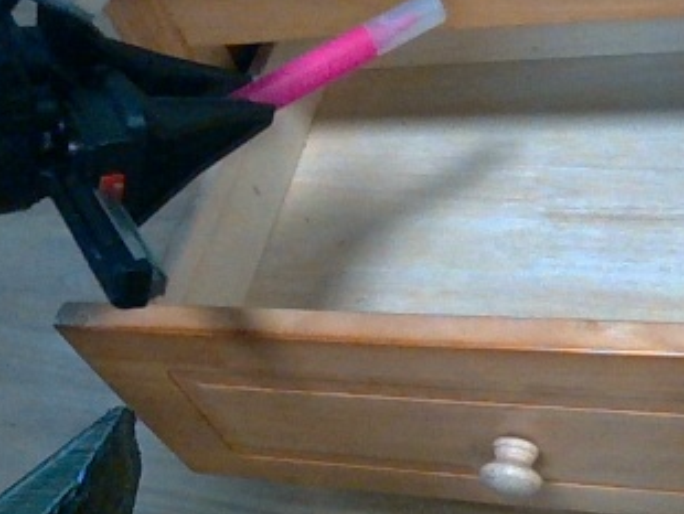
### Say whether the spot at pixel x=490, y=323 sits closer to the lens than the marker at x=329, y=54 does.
yep

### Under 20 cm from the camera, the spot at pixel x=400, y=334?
nope

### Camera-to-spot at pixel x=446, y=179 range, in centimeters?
49.4

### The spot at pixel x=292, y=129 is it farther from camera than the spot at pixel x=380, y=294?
yep

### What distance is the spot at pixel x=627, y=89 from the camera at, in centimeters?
49.2

